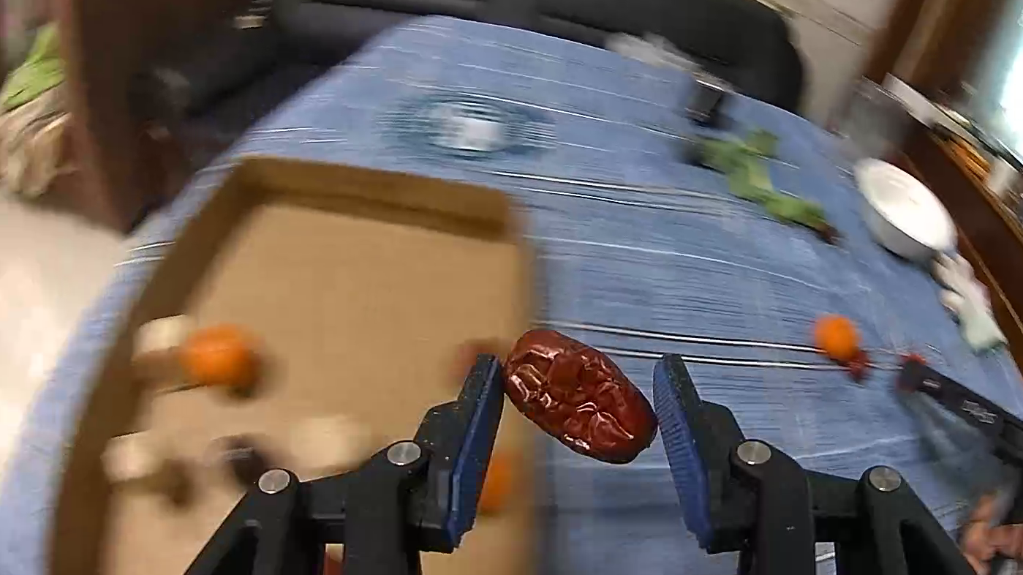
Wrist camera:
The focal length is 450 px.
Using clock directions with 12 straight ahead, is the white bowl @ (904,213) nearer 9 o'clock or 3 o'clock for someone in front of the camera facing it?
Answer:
9 o'clock
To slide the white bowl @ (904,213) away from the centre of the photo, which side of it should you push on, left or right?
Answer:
Left
